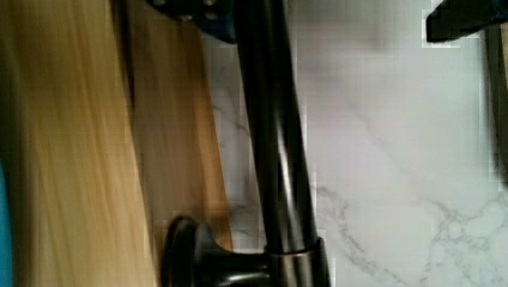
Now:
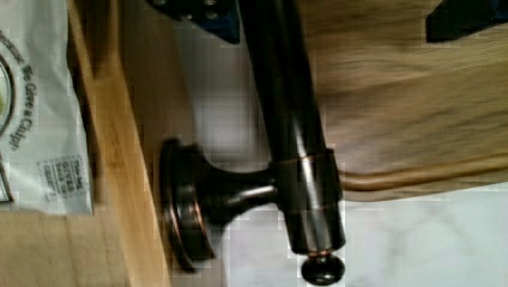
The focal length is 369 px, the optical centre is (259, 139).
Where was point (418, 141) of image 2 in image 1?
out of view
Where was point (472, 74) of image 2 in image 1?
out of view
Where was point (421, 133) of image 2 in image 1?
out of view
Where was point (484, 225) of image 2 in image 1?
out of view
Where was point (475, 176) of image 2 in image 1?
out of view
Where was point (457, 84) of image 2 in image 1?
out of view
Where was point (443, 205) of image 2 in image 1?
out of view
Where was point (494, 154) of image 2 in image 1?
out of view
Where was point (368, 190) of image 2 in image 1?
out of view
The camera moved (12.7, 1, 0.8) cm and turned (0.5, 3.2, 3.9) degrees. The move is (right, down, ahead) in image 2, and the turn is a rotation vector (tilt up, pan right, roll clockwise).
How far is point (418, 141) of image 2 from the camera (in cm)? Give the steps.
Match in image 1: out of view, so can't triangulate
Estimated depth ≈ 20.6 cm
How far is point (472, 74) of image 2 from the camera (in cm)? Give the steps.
Match in image 1: out of view, so can't triangulate
Estimated depth ≈ 20.3 cm
